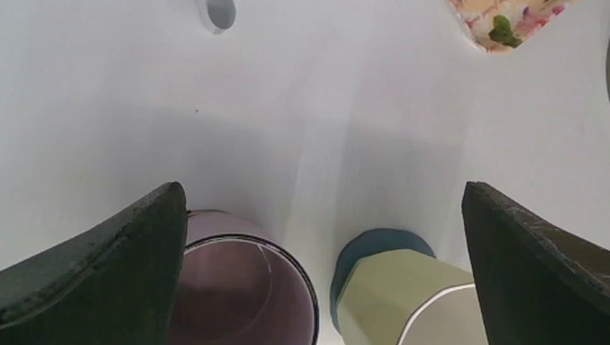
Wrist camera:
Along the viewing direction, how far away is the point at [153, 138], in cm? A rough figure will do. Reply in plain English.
It's 33 centimetres away.

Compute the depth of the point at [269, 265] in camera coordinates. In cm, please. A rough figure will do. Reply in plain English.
Roughly 34 centimetres.

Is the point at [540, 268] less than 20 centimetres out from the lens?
yes

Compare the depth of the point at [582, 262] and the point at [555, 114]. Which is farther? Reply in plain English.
The point at [555, 114].

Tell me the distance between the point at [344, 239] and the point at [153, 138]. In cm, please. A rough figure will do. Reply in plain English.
14 centimetres

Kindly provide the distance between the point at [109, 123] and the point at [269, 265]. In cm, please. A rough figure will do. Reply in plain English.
Just about 13 centimetres.

